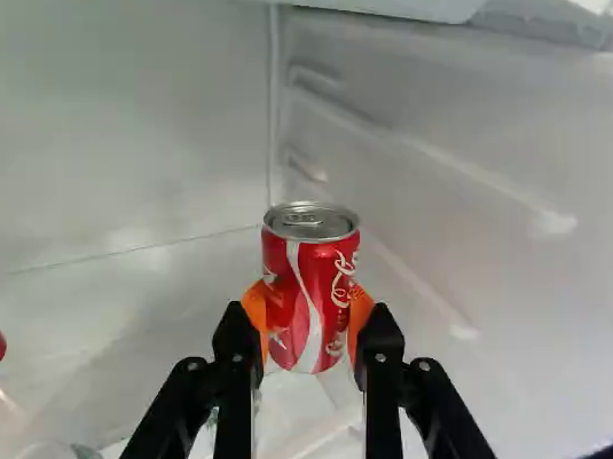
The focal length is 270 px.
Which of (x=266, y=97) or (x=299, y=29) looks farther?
(x=266, y=97)

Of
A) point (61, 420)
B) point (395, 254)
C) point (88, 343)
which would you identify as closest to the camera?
point (395, 254)

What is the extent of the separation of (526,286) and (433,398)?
0.080m

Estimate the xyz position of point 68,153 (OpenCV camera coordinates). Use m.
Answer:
(-0.204, -0.064, 0.239)

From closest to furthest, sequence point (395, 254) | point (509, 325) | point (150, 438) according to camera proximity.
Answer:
1. point (150, 438)
2. point (509, 325)
3. point (395, 254)

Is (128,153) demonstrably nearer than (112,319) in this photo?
Yes

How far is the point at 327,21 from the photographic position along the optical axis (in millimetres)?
223

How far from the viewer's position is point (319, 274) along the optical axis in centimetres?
13.1

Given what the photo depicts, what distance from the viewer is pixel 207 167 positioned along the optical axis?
0.995 ft

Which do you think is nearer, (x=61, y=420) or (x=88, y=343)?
(x=61, y=420)

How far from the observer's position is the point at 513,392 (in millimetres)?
151

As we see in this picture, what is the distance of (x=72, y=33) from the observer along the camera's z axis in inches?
8.10

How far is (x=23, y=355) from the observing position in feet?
0.984

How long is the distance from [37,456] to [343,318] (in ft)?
0.744

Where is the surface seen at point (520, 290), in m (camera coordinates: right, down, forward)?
(0.112, 0.032, 0.138)

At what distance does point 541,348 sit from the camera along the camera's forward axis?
0.441 ft

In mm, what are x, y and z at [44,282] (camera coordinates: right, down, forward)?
(-269, 54, 277)

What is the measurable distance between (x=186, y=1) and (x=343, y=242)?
9.43 inches

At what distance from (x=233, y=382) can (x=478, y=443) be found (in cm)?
9.3

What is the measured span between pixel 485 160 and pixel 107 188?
0.309 m

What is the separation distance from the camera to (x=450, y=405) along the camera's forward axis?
0.327ft

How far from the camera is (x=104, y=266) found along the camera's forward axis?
30.0 centimetres

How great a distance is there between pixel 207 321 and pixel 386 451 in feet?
1.221
